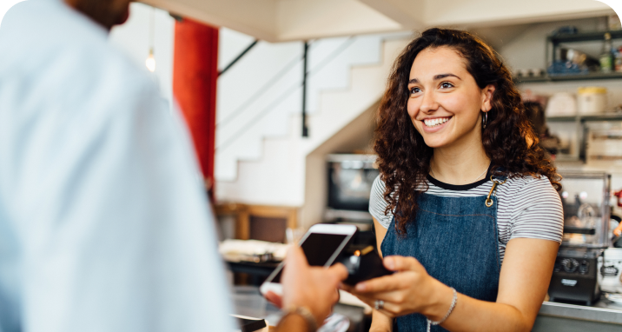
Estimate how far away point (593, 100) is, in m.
4.809
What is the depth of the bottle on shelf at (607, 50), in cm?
486.3
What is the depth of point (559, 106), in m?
4.961
